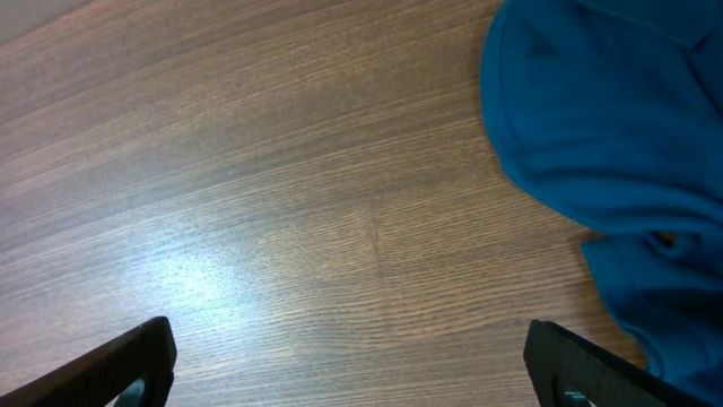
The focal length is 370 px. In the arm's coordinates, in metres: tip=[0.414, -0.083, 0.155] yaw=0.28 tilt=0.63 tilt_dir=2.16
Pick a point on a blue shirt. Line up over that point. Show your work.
Blue shirt: at (603, 67)
Going straight down, the gripper lands at: (409, 291)
Gap right in the picture ≈ 0.126 m
Gap up in the picture ≈ 0.143 m
Picture right, in the arm's axes = (cos(yaw), sin(yaw)) = (cos(0.28), sin(0.28)) = (0.961, 0.276)
Picture up, in the arm's axes = (-sin(yaw), cos(yaw)) = (-0.276, 0.961)
Move = gap right * picture right + gap up * picture up = 0.126 * (0.961, 0.276) + 0.143 * (-0.276, 0.961) = (0.082, 0.172) m
New position = tip + move = (0.414, -0.083) + (0.082, 0.172) = (0.496, 0.089) m
Length of the move = sqrt(0.082^2 + 0.172^2) = 0.191 m
Lined up before the move (within 0.02 m)? 0.191 >= 0.02, so no
